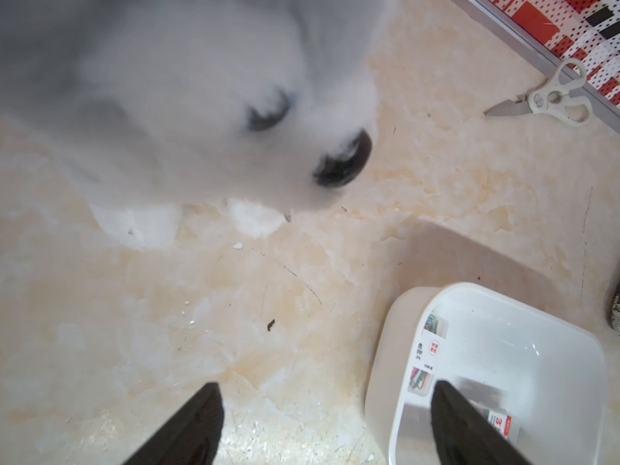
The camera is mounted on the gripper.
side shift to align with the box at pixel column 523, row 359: Right by 9.1 in.
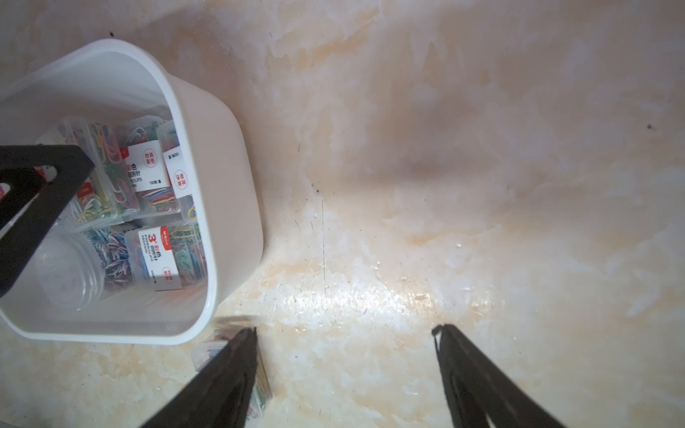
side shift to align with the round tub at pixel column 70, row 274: Left by 8.4 in.
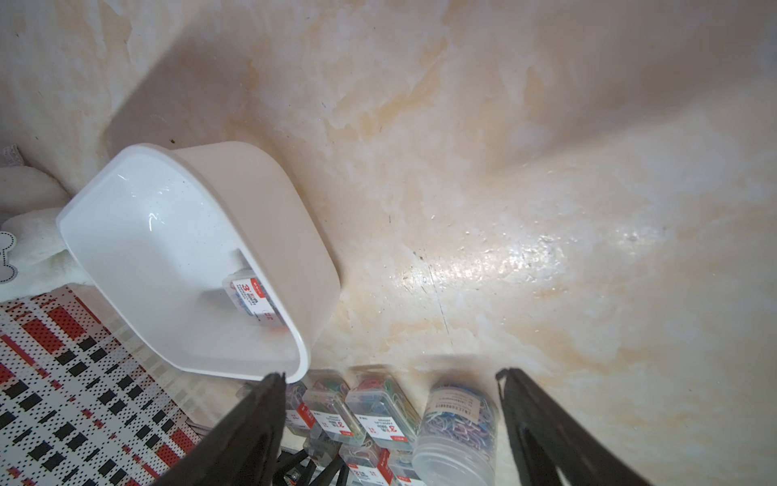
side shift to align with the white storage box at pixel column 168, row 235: Left by 9.4 in.
